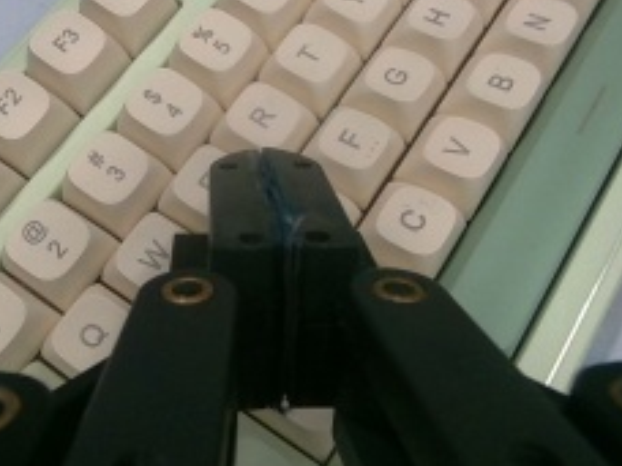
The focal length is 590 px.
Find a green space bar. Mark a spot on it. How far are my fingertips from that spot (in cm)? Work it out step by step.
Where the fingertips would meet: pixel (255, 214), depth ≈ 10.8 cm
Green space bar: pixel (516, 243), depth ≈ 11.2 cm
Forward = object depth - fingertip depth = 11.2 - 10.8 = 0.4 cm
Right of the fingertips ≈ 5.0 cm
Down from the fingertips ≈ 0.5 cm
Distance = √(forward² + right² + down²) = √(0.4² + 5.0² + 0.5²) = 5.0 cm
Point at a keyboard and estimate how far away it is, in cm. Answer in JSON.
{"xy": [481, 55], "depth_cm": 13.1}
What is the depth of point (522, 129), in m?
0.125
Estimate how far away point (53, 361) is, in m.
0.112
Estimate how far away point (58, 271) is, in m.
0.114
